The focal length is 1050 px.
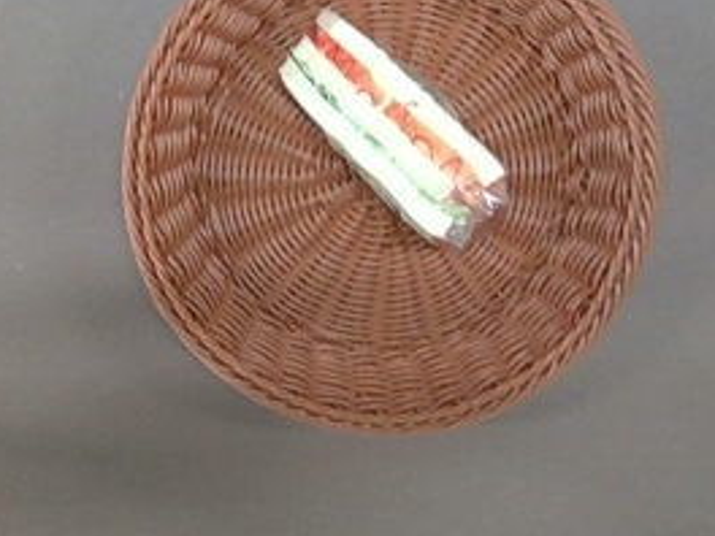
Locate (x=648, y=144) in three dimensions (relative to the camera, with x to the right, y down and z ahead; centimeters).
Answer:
(15.3, -6.6, 57.7)

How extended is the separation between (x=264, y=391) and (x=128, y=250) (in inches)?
4.87

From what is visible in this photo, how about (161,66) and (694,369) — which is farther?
(694,369)

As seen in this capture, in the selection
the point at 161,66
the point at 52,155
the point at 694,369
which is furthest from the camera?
the point at 694,369

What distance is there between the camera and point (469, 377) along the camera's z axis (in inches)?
24.55

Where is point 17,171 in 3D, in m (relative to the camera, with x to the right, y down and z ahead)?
(-0.208, -0.059, 0.625)

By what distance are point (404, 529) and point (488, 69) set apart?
29.3 cm

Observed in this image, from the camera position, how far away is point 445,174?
0.511 meters

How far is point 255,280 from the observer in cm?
63.2

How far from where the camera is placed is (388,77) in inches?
21.23

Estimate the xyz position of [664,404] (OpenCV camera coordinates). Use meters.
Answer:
(0.187, 0.084, 0.669)

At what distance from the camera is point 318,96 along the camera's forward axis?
0.561 meters

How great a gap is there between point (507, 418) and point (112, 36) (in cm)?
33.6

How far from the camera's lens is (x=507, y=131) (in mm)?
618

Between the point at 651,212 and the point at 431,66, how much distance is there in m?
0.146

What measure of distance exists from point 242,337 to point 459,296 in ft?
0.434

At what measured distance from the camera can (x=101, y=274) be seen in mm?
640

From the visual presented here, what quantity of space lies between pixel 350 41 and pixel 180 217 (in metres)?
0.143

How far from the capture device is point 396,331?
0.643 metres

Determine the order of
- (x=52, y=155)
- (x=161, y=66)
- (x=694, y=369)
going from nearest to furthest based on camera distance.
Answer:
(x=161, y=66) → (x=52, y=155) → (x=694, y=369)

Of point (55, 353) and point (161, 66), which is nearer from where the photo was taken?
point (161, 66)

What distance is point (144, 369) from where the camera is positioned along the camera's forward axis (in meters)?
0.654
